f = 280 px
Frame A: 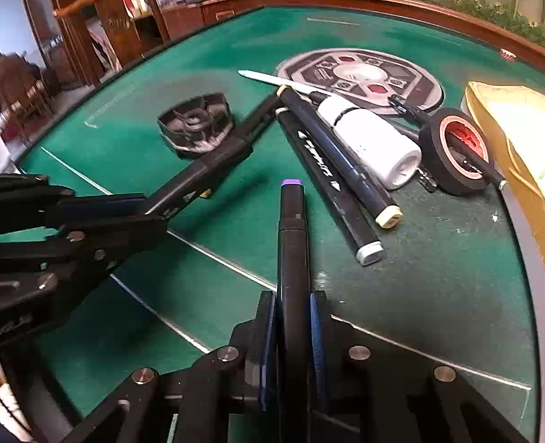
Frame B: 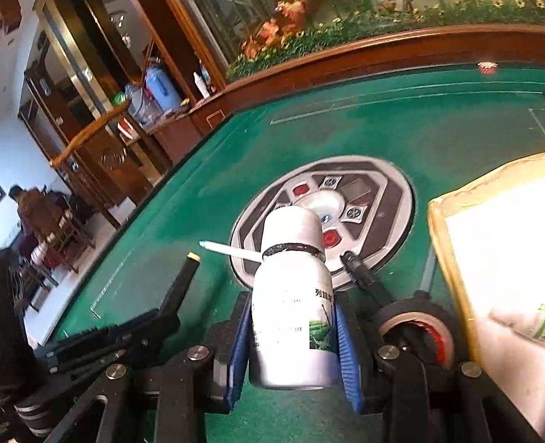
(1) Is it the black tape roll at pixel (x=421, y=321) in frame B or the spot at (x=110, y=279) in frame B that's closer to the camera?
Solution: The black tape roll at pixel (x=421, y=321) in frame B.
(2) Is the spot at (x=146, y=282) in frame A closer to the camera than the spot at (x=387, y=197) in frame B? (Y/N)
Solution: Y.
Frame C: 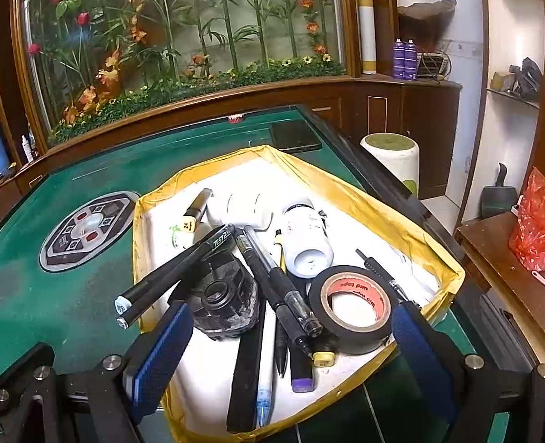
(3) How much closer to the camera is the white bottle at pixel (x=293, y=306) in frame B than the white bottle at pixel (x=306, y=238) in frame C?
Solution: 9.0 centimetres.
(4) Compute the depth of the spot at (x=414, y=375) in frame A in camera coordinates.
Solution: ~6.4 centimetres.
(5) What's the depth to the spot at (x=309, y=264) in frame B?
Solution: ~11.0 centimetres.
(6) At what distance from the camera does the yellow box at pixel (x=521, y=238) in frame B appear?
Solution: ~13.1 centimetres.
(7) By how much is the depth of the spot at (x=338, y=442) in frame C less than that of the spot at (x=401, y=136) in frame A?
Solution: 3.2 centimetres.
